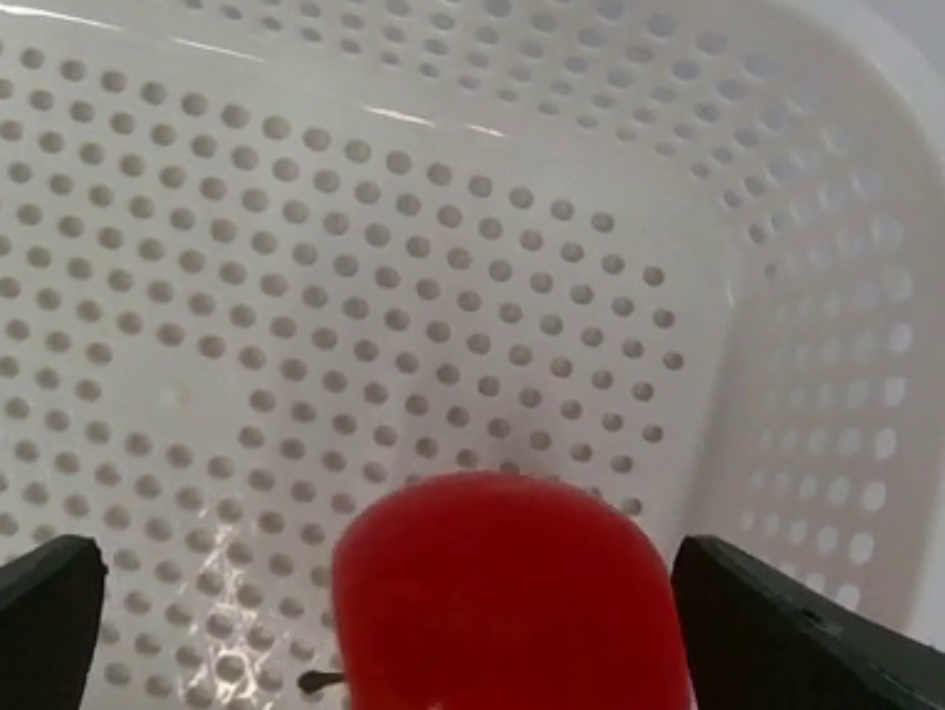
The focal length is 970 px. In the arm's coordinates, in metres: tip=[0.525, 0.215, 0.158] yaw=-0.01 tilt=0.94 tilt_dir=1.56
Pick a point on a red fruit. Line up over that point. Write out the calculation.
Red fruit: at (513, 649)
Spot straight below the gripper: (388, 541)
Offset right in the image ≈ 0.023 m
Offset up in the image ≈ -0.019 m
Image right, in the arm's axes = (cos(yaw), sin(yaw)) = (cos(-0.01), sin(-0.01)) = (1.000, -0.010)
Image up, in the arm's axes = (-sin(yaw), cos(yaw)) = (0.010, 1.000)
Move = offset right × image right + offset up × image up = 0.023 × (1.000, -0.010) + (-0.019) × (0.010, 1.000) = (0.023, -0.019) m
Target = tip + move = (0.525, 0.215) + (0.023, -0.019) = (0.548, 0.196) m
Distance to move = √(0.023² + (-0.019)²) = 0.030 m
Lined up before the move (within 0.02 m)? 0.030 ≥ 0.02, so no
